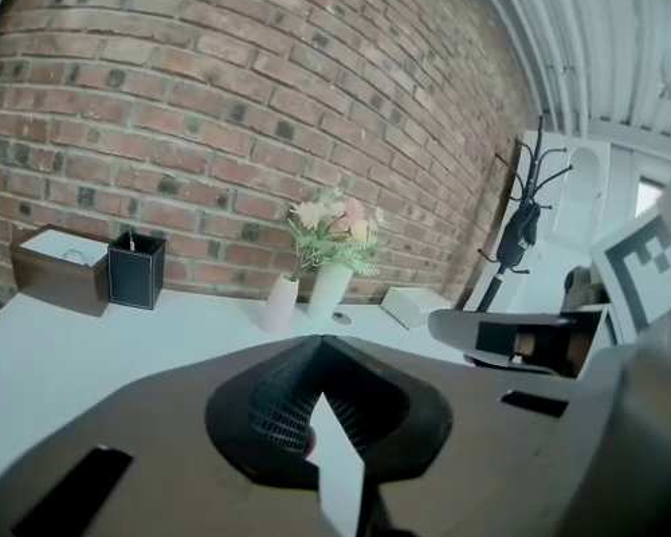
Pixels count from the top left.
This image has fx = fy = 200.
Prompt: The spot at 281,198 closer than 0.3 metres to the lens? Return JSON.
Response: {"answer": false}

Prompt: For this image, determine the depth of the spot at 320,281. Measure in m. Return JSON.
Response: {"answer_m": 0.481}

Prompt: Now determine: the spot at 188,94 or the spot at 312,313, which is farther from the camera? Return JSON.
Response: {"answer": "spot at 312,313"}

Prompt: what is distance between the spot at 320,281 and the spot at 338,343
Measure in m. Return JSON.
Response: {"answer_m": 0.380}

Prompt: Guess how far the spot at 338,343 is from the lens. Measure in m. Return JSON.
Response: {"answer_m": 0.103}

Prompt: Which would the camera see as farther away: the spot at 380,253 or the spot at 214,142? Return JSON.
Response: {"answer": "spot at 380,253"}

